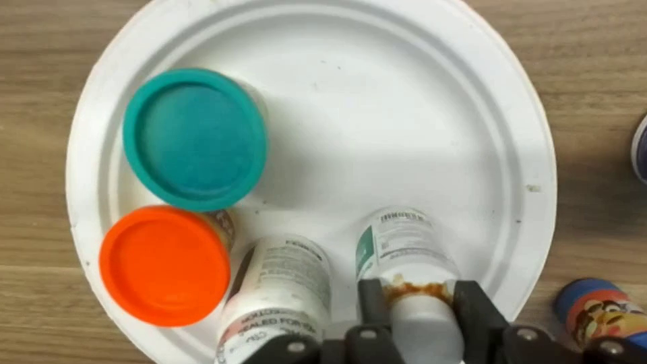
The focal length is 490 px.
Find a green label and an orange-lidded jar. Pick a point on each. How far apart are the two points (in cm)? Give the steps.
Green label: pixel (402, 236), depth ≈ 20.4 cm
Orange-lidded jar: pixel (166, 267), depth ≈ 19.6 cm
Gap in the image plane ≈ 9.5 cm
Depth gap = 20.4 - 19.6 = 0.8 cm
Total distance = √(gap in the image plane² + depth gap²) = √(9.5² + 0.8²) = 9.5 cm
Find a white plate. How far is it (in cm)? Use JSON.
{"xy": [368, 134], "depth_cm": 22.4}
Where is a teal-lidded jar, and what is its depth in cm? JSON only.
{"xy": [195, 139], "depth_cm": 17.7}
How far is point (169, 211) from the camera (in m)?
0.186
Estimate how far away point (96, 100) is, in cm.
20.7
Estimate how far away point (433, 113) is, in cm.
21.9
